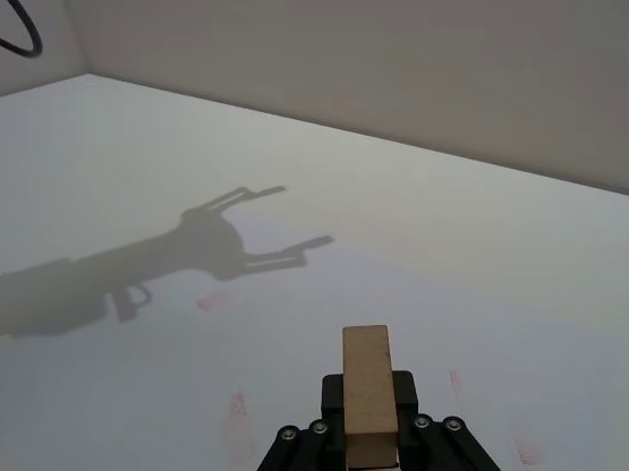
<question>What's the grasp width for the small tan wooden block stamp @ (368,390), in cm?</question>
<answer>1.9</answer>
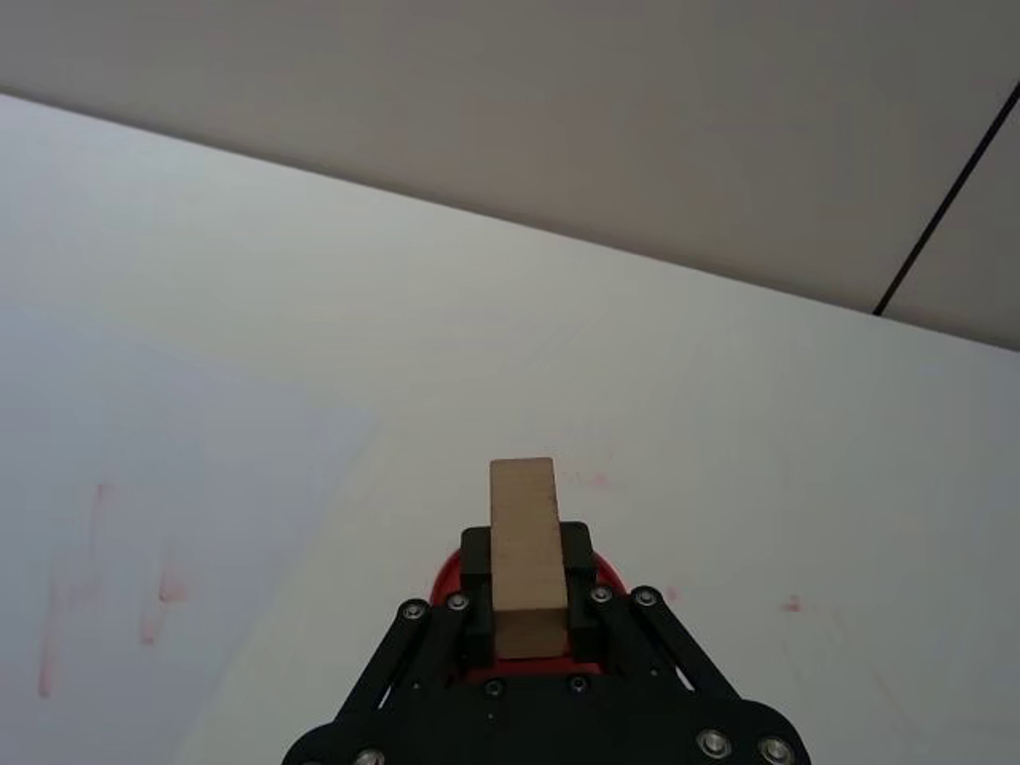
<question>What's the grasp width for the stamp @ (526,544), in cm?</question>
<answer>1.8</answer>
